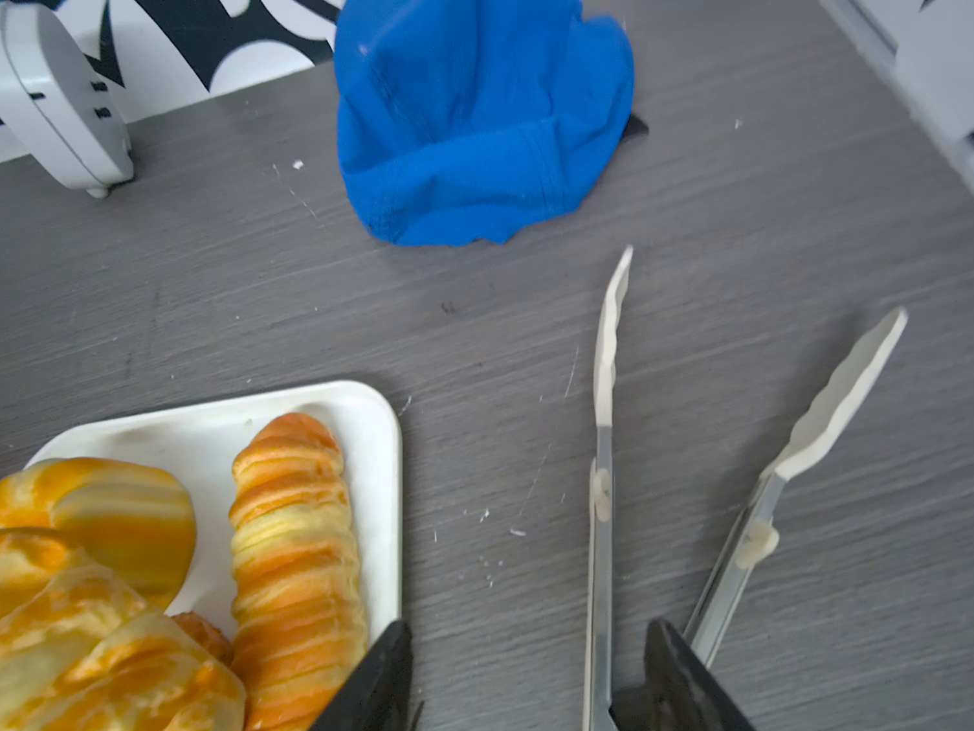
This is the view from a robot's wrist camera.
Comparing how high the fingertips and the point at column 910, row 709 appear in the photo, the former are higher.
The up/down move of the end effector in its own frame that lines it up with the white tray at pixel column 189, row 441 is 0.046 meters down.
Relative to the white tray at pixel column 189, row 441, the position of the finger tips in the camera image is lower.
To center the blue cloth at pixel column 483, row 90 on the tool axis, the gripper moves 0.029 meters to the left and 0.127 meters up.
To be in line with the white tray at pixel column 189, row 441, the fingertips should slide 0.189 meters to the left.
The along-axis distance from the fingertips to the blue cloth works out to 0.296 meters.
